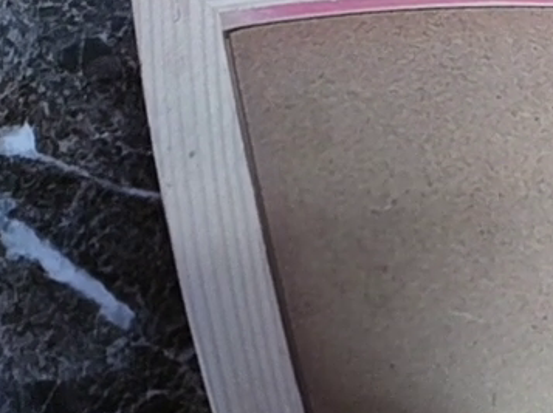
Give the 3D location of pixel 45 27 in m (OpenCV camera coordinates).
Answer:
(-0.048, -0.037, 0.098)

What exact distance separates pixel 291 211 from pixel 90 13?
0.058m

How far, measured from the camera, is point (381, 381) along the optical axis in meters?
0.093

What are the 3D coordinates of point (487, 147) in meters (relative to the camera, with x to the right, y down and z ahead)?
(0.040, -0.012, 0.097)

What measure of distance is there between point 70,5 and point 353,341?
0.286 ft

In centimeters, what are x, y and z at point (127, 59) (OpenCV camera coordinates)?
(-3.0, -2.9, 10.0)

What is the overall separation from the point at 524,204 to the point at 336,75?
4.5cm

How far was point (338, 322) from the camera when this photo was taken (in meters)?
0.094

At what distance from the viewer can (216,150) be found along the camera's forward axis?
88 mm

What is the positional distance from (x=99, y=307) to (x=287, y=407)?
0.040 meters

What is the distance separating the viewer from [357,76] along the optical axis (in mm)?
95

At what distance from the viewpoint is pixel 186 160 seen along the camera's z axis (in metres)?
0.087

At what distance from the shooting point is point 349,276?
0.309ft

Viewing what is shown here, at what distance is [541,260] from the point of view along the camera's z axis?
0.316 ft

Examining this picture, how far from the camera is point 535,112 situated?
0.099 metres

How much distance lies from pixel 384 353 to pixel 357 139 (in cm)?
3.9

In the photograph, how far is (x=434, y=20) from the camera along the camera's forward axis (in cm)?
9.6

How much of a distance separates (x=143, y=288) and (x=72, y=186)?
24mm
